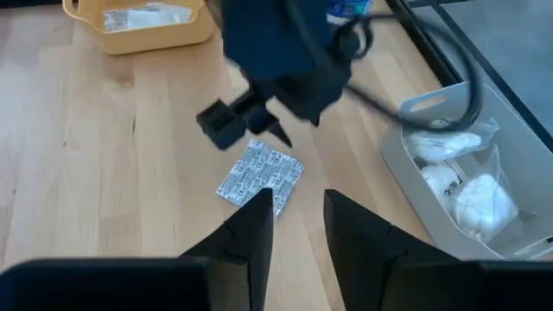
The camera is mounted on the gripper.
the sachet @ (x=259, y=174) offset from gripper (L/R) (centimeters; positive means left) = 3
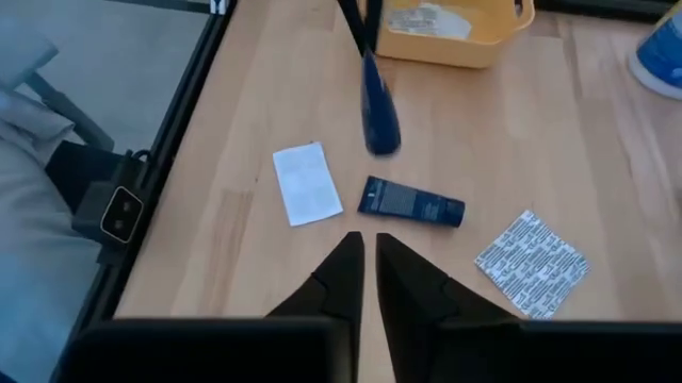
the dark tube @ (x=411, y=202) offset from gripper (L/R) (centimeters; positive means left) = -6
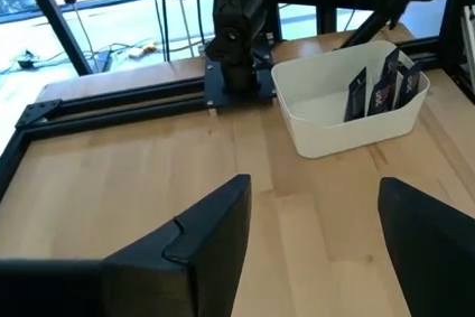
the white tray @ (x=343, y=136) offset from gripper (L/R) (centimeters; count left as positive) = -7
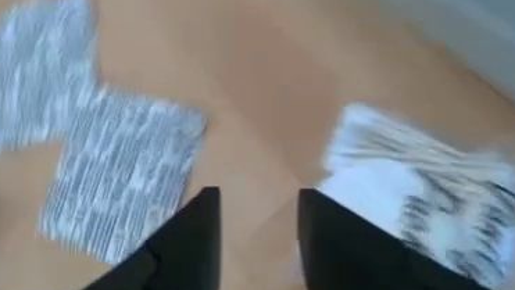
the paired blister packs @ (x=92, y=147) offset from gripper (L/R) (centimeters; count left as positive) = 8
